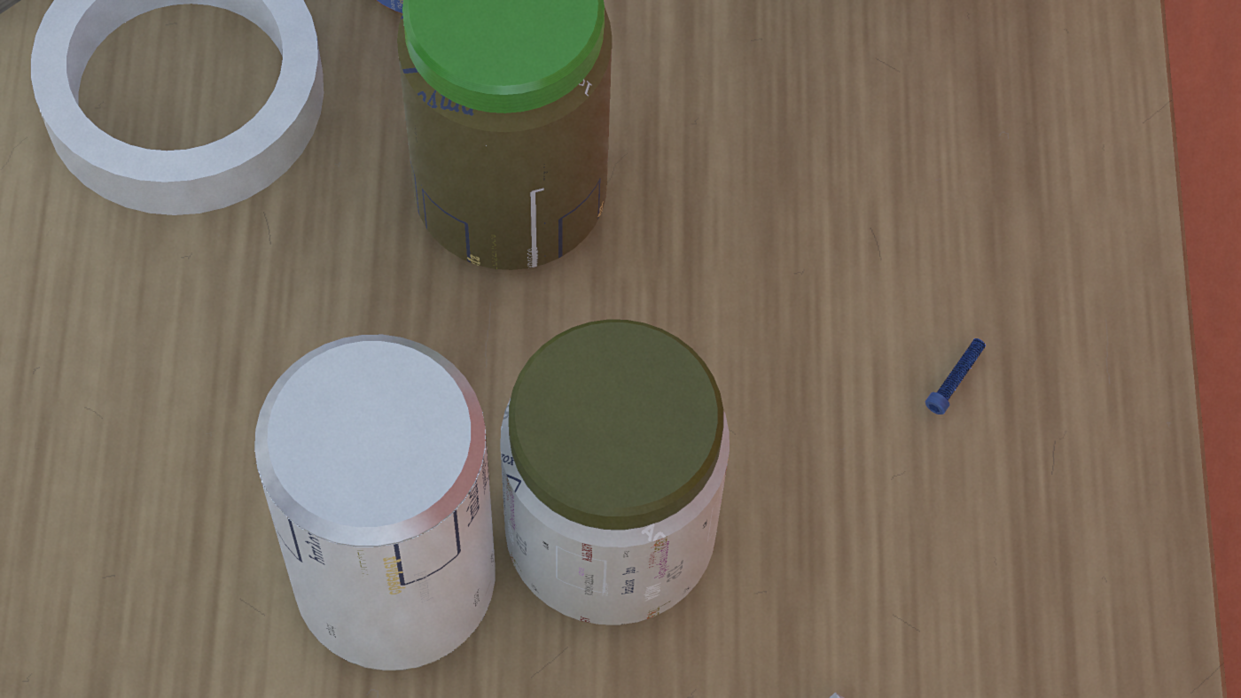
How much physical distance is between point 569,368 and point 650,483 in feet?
0.145

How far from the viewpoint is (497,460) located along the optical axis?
2.729 ft

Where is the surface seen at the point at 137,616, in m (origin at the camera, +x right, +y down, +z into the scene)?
(-0.158, 0.087, 0.805)

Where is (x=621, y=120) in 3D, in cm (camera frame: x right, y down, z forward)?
(0.0, -8.2, 88.9)

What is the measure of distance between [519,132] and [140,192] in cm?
16.0

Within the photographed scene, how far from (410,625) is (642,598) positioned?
0.076 metres

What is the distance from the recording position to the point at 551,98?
2.509ft

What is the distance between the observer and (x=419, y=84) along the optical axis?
0.774 m

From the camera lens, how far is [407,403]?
70.7cm

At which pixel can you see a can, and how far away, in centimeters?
(380, 499), 69.4 centimeters

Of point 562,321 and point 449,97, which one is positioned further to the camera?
point 562,321

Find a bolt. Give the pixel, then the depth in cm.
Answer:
[955,378], 84.1 cm

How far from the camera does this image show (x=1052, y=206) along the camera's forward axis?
87.8 cm

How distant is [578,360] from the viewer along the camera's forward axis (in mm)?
741

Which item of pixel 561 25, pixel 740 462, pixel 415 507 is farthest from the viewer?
pixel 740 462

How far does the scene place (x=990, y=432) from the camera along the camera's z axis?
0.840 meters

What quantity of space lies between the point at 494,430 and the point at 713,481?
0.117 meters

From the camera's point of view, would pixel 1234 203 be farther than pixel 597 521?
Yes

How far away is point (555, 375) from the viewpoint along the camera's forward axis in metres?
0.738
